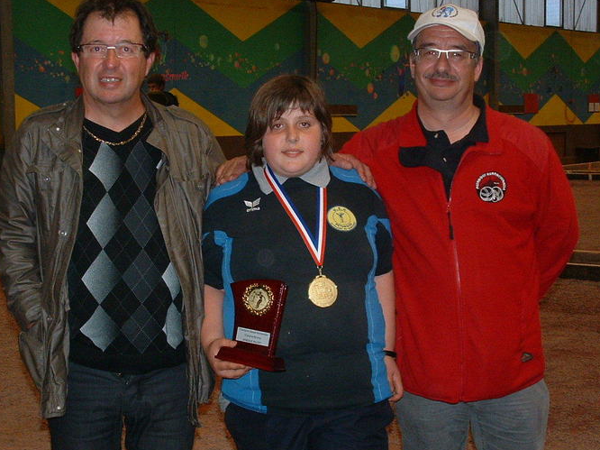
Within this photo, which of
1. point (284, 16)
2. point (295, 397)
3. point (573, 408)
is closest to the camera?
point (295, 397)

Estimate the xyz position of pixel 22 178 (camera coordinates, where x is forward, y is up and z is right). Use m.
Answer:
(2.28, 0.12, -0.74)

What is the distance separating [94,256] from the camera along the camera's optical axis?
227cm

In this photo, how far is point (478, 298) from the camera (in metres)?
2.33

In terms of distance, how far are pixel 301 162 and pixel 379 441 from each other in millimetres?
747

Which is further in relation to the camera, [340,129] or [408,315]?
[340,129]

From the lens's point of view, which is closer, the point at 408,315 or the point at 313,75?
the point at 408,315

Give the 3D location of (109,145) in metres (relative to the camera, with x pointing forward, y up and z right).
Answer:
(2.32, 0.21, -0.51)

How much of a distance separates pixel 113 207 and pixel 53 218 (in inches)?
6.1

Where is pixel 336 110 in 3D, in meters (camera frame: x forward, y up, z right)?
(18.52, 2.43, 0.77)

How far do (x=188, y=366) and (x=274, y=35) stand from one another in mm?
15721

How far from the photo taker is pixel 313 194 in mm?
2295

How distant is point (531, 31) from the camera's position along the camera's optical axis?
77.2ft

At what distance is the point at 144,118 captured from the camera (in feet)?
7.80

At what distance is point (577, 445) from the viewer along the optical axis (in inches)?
154

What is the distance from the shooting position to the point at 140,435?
237 cm

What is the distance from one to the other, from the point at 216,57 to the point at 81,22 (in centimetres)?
1447

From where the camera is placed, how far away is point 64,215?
2238 millimetres

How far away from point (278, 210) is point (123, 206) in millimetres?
412

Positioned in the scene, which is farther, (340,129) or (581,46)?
(581,46)

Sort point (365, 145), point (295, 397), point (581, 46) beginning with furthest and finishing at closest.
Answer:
point (581, 46)
point (365, 145)
point (295, 397)

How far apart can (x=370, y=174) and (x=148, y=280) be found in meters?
0.67

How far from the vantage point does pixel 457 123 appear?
8.04 ft
